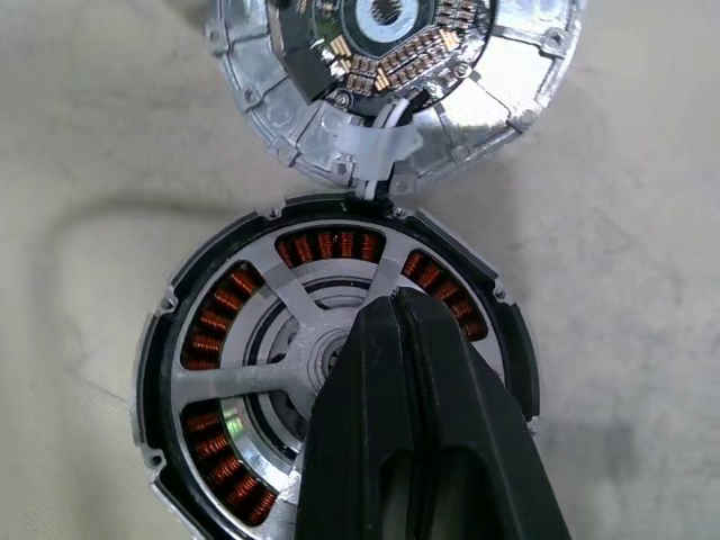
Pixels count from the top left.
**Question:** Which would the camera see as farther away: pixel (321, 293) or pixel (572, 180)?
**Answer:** Pixel (572, 180)

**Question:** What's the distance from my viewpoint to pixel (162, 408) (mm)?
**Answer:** About 98 millimetres

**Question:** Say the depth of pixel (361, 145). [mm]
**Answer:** About 114 millimetres

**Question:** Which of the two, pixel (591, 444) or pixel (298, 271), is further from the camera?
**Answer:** Pixel (591, 444)

